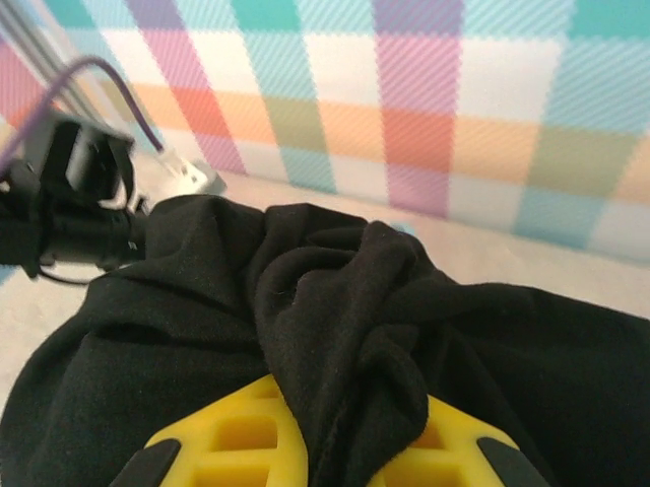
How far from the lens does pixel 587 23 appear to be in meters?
0.326

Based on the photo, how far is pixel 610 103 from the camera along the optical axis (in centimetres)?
36.4

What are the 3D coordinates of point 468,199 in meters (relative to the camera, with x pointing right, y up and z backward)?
(0.197, 0.060, -0.527)

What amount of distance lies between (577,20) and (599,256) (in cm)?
28.6

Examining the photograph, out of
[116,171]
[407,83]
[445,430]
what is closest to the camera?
[445,430]

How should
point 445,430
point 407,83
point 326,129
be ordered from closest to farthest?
point 445,430, point 407,83, point 326,129

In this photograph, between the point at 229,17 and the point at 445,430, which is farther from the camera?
the point at 229,17

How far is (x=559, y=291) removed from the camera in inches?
18.40

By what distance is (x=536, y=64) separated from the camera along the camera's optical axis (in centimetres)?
36.6

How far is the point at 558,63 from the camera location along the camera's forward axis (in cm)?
35.7

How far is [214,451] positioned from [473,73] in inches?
16.86

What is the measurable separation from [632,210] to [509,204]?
12.5cm

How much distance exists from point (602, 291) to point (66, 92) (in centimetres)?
89.9

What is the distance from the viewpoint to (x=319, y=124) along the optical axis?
54.3cm

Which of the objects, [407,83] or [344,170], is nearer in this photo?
[407,83]

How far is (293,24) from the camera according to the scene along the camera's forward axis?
44.5cm

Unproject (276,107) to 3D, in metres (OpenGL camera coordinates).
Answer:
(-0.060, 0.192, -0.553)

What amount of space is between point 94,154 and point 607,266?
21.96 inches

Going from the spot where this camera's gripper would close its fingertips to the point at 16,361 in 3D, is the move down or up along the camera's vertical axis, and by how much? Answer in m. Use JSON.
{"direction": "down", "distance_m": 0.129}

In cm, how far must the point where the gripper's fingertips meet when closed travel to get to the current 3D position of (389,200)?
52.4

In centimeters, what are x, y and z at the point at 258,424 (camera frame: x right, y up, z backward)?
(-1.1, -3.2, -7.0)

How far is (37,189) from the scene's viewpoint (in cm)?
29.8

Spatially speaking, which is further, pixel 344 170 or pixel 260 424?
pixel 344 170

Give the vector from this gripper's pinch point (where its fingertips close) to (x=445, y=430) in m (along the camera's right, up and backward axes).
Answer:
(0.020, 0.003, 0.024)

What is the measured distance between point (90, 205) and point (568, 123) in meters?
0.454

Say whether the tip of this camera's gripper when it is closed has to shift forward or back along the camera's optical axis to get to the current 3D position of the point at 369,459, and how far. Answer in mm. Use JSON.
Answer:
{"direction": "back", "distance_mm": 34}

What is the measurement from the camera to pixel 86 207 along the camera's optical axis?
336 mm
